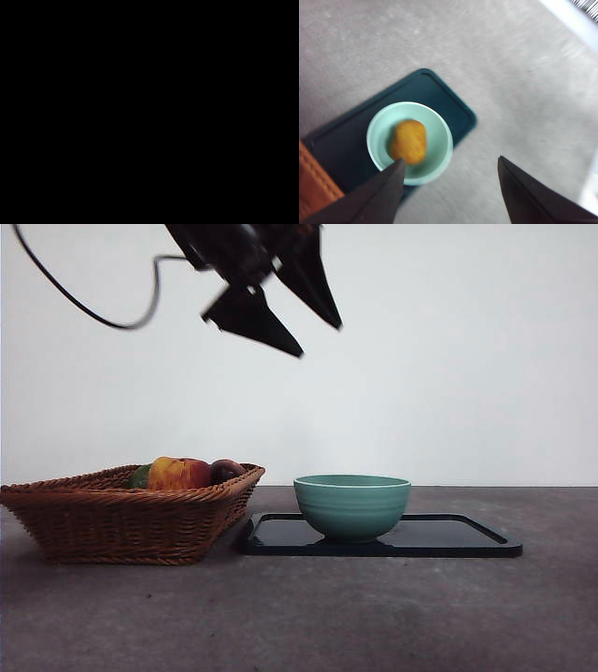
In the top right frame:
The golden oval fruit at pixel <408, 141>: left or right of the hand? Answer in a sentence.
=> Compared with the jaws, the golden oval fruit at pixel <408, 141> is off to the left.
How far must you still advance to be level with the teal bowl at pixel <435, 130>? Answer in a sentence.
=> Measured along the approach axis, the fingertips are short of the teal bowl at pixel <435, 130> by 21.5cm.
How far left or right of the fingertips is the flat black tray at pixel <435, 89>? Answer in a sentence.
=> The side-to-side move that centers the gripper on the flat black tray at pixel <435, 89> is 3.6cm to the left.
